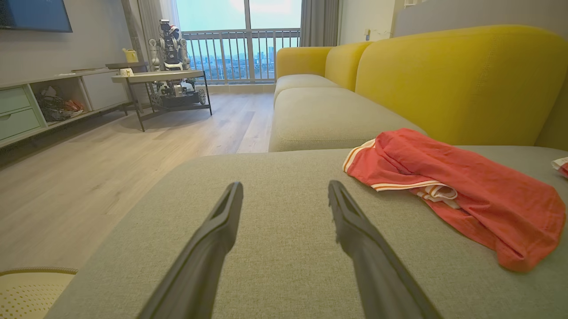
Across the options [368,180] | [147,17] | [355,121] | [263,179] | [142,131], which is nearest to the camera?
[368,180]

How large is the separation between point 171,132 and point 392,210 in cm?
197.3

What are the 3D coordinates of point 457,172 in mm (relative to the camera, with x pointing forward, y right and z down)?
(297, 241, 5)

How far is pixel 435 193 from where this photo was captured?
0.999 feet

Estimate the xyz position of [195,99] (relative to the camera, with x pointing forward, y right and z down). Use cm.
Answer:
(278.8, -116.1, -89.2)

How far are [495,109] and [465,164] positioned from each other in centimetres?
51.1

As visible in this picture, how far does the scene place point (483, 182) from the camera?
296mm

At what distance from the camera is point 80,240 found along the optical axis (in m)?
0.779

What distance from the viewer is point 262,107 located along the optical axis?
268.0 cm

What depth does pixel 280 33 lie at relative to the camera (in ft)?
11.561

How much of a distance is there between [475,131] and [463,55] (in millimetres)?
240

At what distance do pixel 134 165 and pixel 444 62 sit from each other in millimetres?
1649

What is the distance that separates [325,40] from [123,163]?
3.273m

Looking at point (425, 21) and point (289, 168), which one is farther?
point (425, 21)

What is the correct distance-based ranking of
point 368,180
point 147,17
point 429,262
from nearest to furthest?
point 429,262
point 368,180
point 147,17

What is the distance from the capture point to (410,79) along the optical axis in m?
0.922

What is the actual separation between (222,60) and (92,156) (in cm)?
291.2

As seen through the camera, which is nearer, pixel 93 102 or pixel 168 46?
pixel 93 102

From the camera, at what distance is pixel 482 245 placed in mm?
254

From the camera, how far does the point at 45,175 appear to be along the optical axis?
1222 mm

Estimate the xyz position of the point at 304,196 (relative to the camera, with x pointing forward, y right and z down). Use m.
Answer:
(0.349, 0.032, 0.044)

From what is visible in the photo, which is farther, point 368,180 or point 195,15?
point 195,15

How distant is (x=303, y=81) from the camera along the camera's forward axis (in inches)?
78.22
